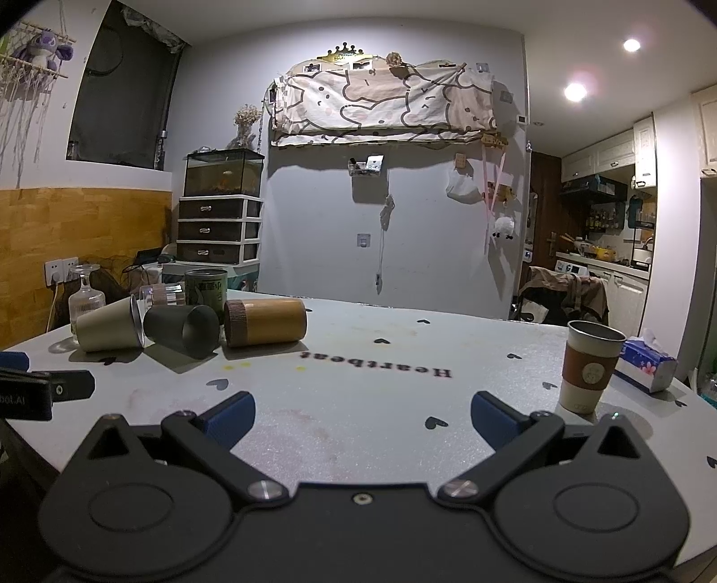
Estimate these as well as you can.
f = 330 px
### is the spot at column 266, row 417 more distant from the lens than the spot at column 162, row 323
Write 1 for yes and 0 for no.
0

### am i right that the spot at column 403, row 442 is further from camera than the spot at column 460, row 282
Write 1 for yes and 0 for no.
0

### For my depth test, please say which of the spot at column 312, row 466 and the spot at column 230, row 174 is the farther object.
The spot at column 230, row 174

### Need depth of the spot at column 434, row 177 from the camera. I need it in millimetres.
Approximately 1247 mm

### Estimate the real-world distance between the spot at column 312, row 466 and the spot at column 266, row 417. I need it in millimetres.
Approximately 85 mm

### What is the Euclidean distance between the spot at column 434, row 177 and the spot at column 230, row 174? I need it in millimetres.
Approximately 829 mm

